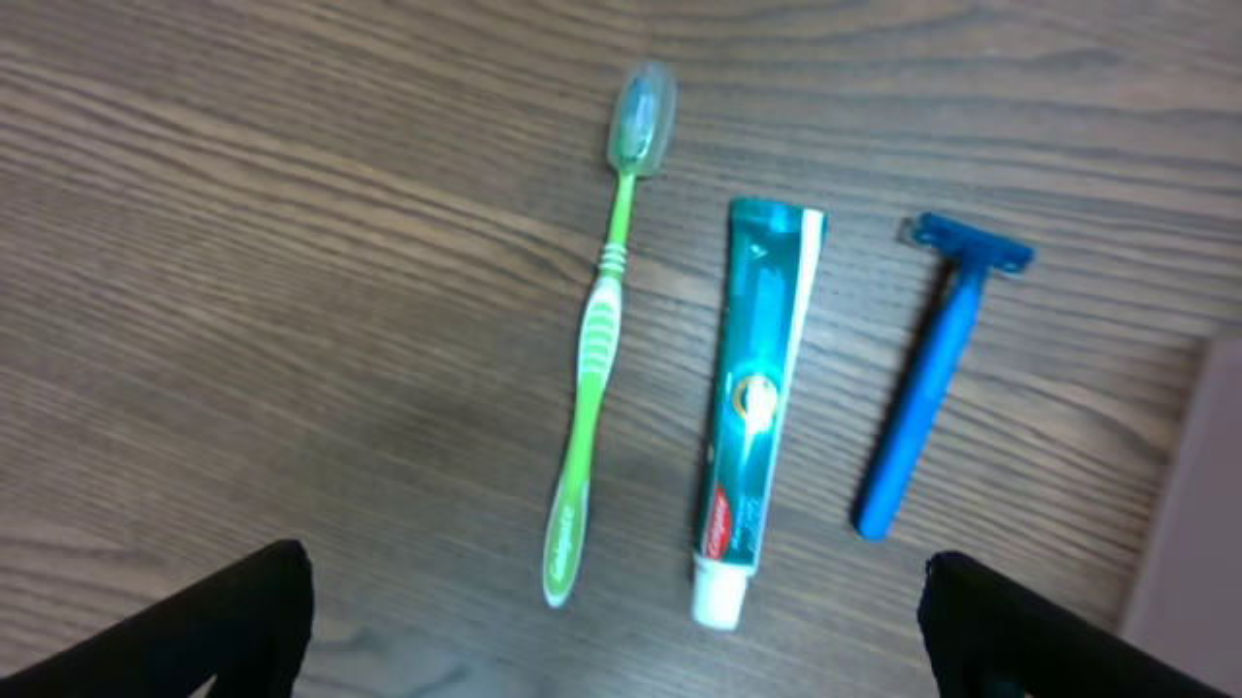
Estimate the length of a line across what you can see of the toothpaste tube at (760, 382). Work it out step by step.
Actual size ~ 14.4 cm
Opposite edges: (736, 625), (779, 204)
Size in the image = sqrt((779 - 736)**2 + (625 - 204)**2) = 423 px
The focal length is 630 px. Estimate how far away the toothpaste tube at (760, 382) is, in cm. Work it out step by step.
Distance = focal length * actual size / size in the image = 630 * 14.4 / 423 = 21.4 cm
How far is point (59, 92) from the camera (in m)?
0.231
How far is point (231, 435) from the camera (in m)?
0.229
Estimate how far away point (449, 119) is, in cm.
22.8
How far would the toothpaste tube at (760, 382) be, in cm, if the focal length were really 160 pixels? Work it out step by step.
Distance = focal length * actual size / size in the image = 160 * 14.4 / 423 = 5.4 cm
